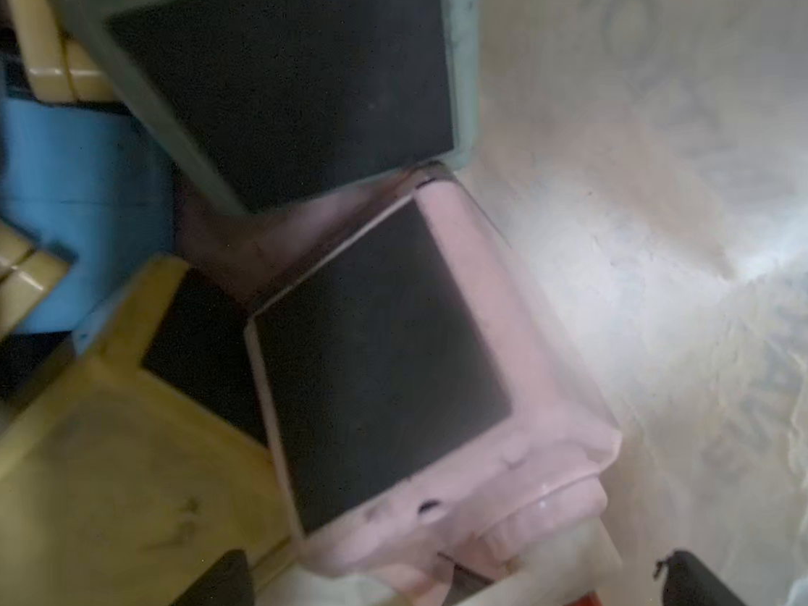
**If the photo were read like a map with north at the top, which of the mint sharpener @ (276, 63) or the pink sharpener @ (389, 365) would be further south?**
the pink sharpener

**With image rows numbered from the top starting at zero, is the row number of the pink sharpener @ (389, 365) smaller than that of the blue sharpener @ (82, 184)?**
no

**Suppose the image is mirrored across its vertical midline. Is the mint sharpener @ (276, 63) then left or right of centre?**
right

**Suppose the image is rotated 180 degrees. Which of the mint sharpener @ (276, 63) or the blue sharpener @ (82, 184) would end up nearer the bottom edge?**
the mint sharpener

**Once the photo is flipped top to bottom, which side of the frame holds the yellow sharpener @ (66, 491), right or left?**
left

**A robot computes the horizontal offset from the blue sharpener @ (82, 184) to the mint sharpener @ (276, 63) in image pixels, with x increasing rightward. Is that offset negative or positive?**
positive

